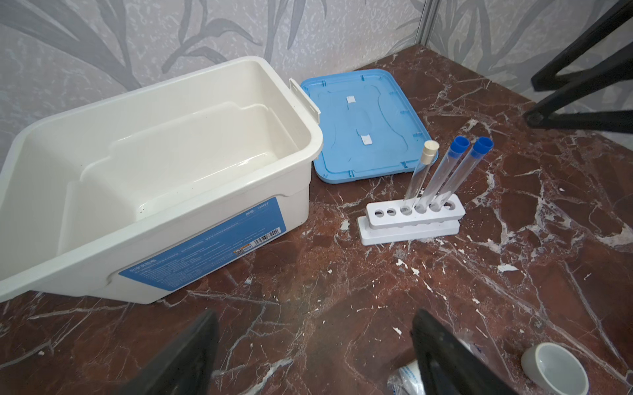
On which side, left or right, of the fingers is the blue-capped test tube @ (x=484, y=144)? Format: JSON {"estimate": "right"}
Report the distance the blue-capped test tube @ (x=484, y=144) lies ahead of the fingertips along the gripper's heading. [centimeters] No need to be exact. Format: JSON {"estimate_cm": 17}
